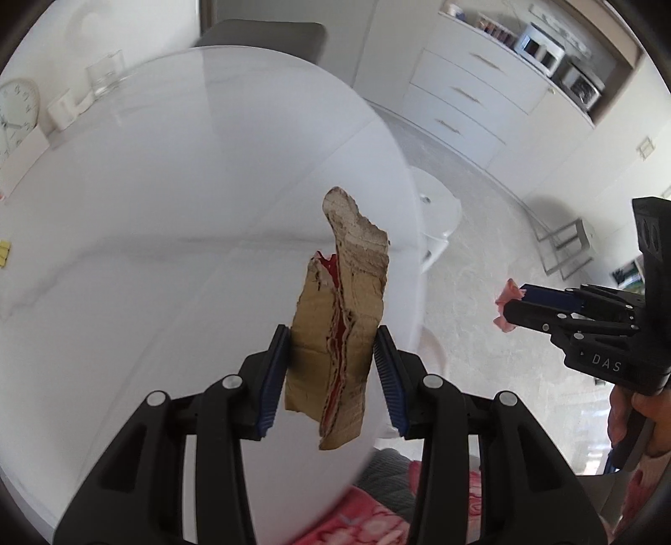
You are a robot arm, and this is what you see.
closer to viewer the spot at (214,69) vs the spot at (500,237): The spot at (214,69).
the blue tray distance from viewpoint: Not in view.
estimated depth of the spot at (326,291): 92 millimetres.
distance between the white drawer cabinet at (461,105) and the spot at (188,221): 1827 millimetres.
